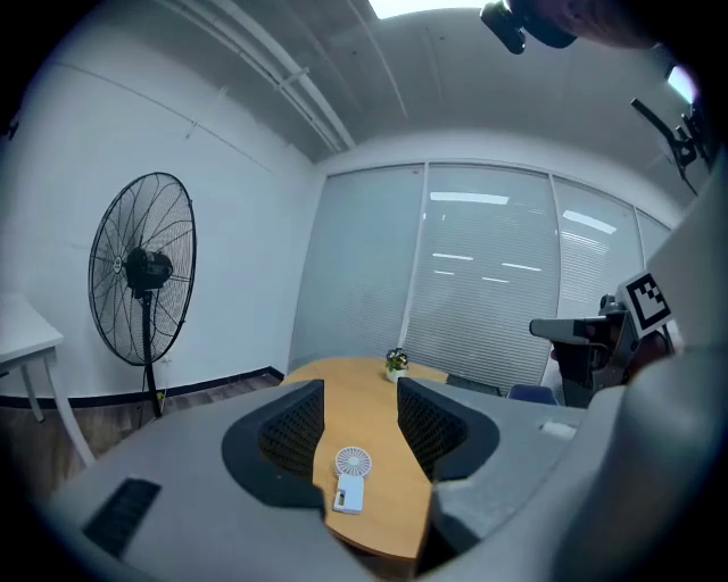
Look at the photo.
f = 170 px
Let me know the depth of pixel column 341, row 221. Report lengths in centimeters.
That's 168.3 cm.
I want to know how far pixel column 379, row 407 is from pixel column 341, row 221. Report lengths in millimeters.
Around 1639 mm.
